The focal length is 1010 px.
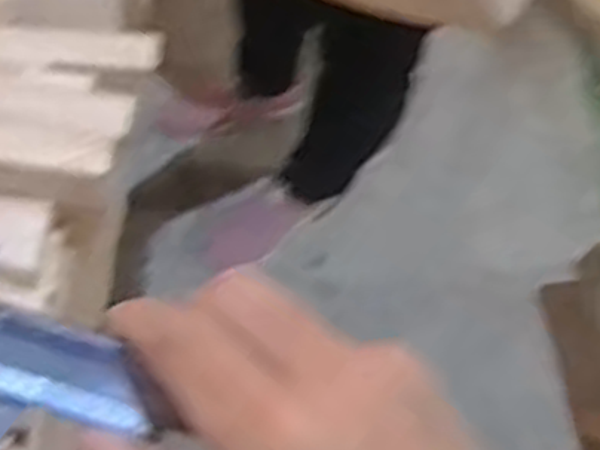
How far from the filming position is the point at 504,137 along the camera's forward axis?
5.691 ft

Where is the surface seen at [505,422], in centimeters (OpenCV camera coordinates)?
(28.4, 28.6, 156.6)

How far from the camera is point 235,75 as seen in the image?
1560 mm

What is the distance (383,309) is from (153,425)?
1305mm

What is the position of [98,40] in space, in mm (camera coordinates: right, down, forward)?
(-142, -130, 700)

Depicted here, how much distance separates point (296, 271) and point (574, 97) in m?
0.549

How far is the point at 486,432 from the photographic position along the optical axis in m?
1.566

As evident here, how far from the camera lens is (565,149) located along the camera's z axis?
5.654 ft

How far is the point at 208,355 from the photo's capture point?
0.814 feet

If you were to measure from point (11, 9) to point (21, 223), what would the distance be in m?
0.186

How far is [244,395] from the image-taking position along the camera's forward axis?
0.784 feet

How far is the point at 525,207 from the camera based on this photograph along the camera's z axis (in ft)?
5.528

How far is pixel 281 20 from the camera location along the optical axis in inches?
58.02

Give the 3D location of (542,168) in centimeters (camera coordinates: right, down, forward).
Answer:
(36.5, -8.9, 171.1)

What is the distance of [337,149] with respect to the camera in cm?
144.2
